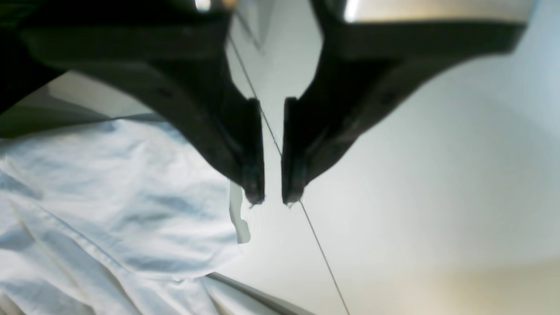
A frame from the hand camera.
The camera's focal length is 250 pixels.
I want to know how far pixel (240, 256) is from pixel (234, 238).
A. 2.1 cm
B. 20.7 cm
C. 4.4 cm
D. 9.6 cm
A.

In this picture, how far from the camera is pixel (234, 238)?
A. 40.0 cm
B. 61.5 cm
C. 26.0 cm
C.

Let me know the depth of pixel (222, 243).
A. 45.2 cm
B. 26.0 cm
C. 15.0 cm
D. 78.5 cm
B.

